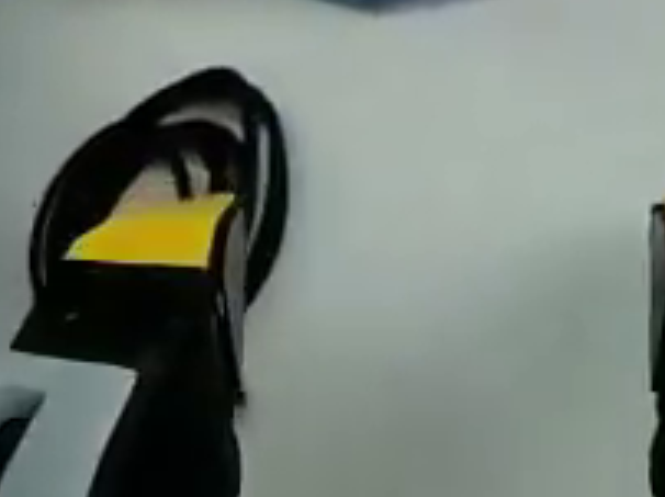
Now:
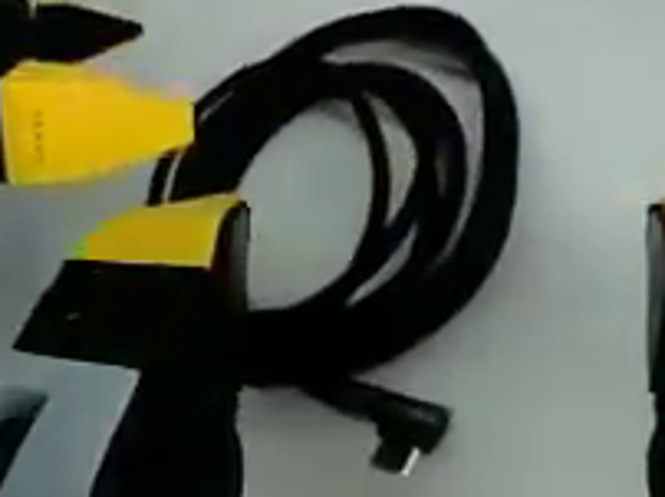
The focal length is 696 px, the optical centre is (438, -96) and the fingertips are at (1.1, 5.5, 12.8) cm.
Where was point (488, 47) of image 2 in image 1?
[268, 101]
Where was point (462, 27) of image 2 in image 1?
[245, 87]
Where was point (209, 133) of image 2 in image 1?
[69, 196]
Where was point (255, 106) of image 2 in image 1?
[103, 171]
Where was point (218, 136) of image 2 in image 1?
[77, 198]
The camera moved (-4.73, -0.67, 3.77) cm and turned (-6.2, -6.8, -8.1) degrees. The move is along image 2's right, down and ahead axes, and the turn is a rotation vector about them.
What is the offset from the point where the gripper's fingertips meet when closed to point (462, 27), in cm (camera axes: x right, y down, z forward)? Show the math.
Same point in image 1: (245, 87)
Lens distortion: too large to triangulate
Estimated depth ≈ 17.8 cm
Right of the camera = (x - centre x) * depth / focal length = (462 - 438) * 17.8 / 696 = 0.6 cm
Down from the camera = (y - centre y) * depth / focal length = (27 - (-96)) * 17.8 / 696 = 3.1 cm
Offset = (right, down, depth) - fingertips = (0.6, 3.1, 17.8) - (1.1, 5.5, 12.8) = (-0.5, -2.4, 5.0) cm
Between the fingers? no
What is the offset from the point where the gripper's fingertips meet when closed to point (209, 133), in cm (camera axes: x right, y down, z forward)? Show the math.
Same point in image 1: (69, 196)
Lens distortion: too large to triangulate
Estimated depth ≈ 19.4 cm
Right of the camera ≈ -6.9 cm
Down from the camera ≈ 6.9 cm
Offset = (right, down, depth) - fingertips = (-6.9, 6.9, 19.4) - (1.1, 5.5, 12.8) = (-8.0, 1.4, 6.6) cm
Between the fingers? no
